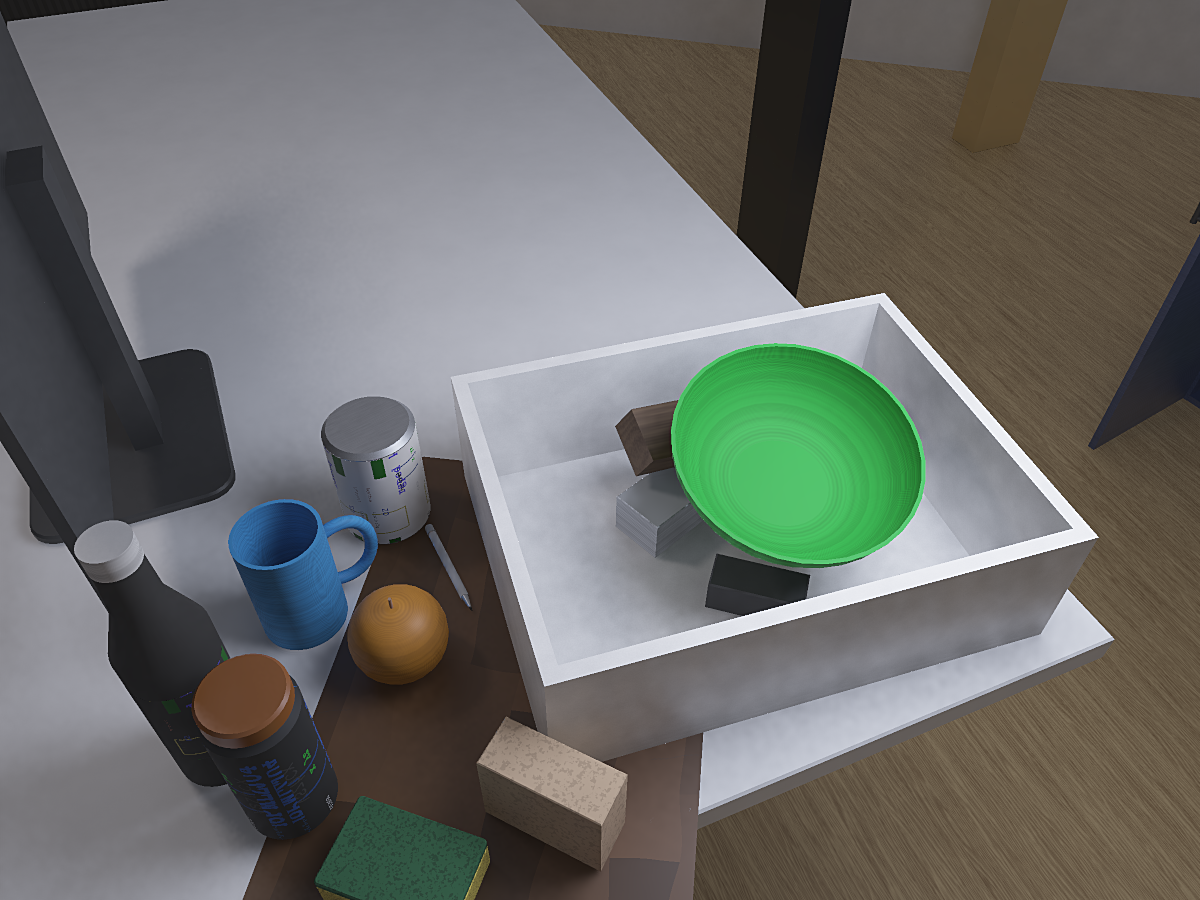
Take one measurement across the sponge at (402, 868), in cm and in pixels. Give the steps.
Physical size: about 9.5 cm
Edge pixels: (334, 844), (475, 894)
Apparent size = sqrt((475 - 334)^2 + (894 - 844)^2) = 150 px
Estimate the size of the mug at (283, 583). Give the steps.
Physical size: about 10.1 cm
Edge pixels: (263, 628), (317, 512)
Apparent size = sqrt((317 - 263)^2 + (628 - 512)^2) = 128 px
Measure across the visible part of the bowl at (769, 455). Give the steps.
Physical size: about 18.9 cm
Edge pixels: (672, 455), (923, 455)
Apparent size = 923 - 672 = 251 px
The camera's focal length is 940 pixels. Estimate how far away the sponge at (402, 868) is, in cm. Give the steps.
Depth = focal length * physical size / apparent size = 940 * 9.5 / 150 = 59.5 cm
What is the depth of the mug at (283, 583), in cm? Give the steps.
Depth = focal length * physical size / apparent size = 940 * 10.1 / 128 = 74.2 cm
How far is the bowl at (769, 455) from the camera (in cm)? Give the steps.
Depth = focal length * physical size / apparent size = 940 * 18.9 / 251 = 70.8 cm
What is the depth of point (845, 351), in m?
0.880
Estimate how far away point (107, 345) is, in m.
0.788
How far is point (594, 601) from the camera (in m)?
0.760
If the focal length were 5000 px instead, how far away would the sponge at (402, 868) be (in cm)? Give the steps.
Depth = focal length * physical size / apparent size = 5000 * 9.5 / 150 = 316.7 cm
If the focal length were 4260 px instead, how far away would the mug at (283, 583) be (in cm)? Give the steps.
Depth = focal length * physical size / apparent size = 4260 * 10.1 / 128 = 336.1 cm
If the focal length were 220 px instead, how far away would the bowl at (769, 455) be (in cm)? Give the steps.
Depth = focal length * physical size / apparent size = 220 * 18.9 / 251 = 16.6 cm
